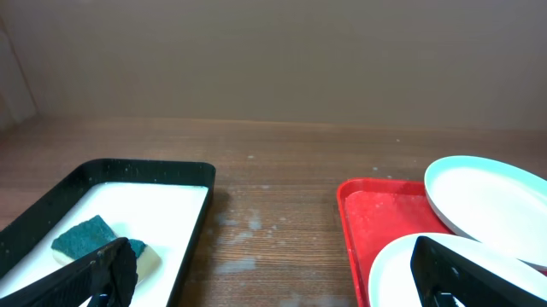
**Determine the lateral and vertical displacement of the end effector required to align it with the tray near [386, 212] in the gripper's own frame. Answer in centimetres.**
right 14.9 cm; down 15.8 cm

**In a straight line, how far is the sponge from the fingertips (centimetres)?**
26.5 cm

